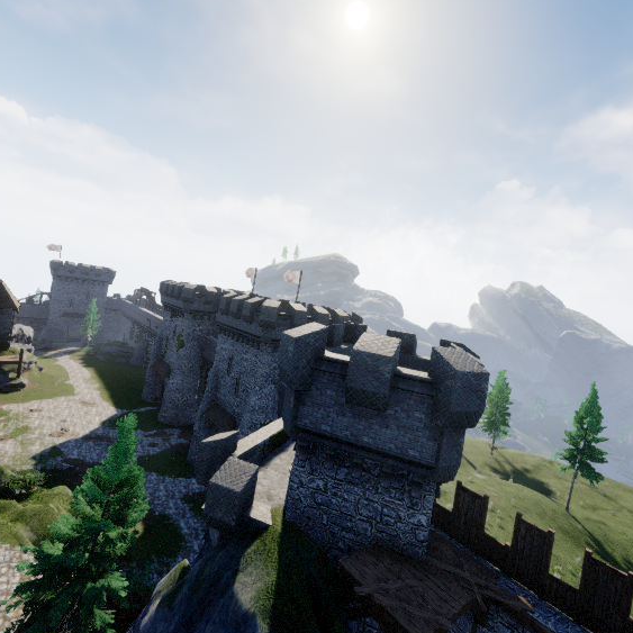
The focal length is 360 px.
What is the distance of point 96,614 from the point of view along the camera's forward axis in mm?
16871

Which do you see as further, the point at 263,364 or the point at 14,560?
the point at 263,364

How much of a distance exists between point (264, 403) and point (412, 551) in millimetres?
20172

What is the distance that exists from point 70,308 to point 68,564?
8073cm

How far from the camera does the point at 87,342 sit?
8102 centimetres

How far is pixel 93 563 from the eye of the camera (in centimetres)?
1659

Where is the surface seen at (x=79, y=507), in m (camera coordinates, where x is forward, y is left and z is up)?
(17.39, 10.83, -8.76)

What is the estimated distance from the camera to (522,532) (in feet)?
37.7

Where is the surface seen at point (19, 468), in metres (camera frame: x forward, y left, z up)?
(31.16, 24.27, -12.43)

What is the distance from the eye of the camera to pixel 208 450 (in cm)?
1669

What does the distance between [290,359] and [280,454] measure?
33.6 feet

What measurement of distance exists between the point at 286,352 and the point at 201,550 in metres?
11.5

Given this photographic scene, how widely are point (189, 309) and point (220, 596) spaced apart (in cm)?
3734

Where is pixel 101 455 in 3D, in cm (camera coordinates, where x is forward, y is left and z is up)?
(3601, 2048, -1334)

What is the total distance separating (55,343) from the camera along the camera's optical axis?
256 feet

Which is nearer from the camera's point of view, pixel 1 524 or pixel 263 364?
pixel 1 524

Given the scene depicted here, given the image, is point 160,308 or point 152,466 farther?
point 160,308

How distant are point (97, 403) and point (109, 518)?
1436 inches

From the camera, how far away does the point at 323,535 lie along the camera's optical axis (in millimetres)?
12967

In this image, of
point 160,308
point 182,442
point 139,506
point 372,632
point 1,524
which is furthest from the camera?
point 160,308

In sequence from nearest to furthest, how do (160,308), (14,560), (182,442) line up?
(14,560) < (182,442) < (160,308)

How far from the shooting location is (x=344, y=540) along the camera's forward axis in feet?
41.6

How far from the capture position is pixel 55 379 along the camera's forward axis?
55.0m
